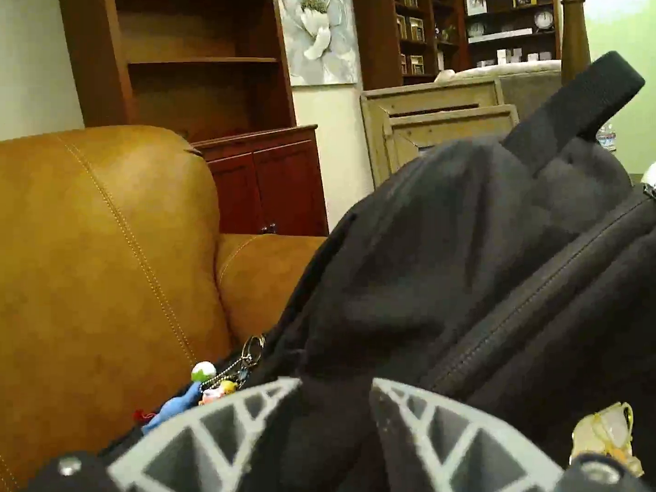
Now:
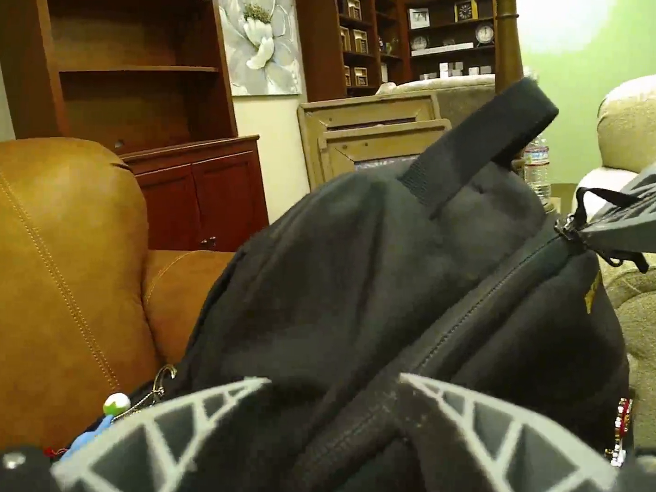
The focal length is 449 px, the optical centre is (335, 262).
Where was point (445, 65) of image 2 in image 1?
[503, 52]
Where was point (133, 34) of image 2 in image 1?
[195, 27]
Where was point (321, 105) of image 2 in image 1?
[383, 93]
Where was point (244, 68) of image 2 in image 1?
[301, 58]
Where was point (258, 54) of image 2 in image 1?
[315, 44]
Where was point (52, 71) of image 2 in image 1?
[120, 62]
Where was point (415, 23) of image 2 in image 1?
[472, 10]
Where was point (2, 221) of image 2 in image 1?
[87, 202]
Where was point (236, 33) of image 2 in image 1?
[294, 24]
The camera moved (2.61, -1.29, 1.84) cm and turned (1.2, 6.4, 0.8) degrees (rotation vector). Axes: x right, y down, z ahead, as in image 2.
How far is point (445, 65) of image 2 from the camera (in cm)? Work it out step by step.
Same point in image 1: (503, 52)
Lens distortion: too large to triangulate
Depth: about 450.4 cm
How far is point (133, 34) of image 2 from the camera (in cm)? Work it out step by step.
Same point in image 1: (195, 27)
Lens distortion: too large to triangulate
Depth: about 187.9 cm
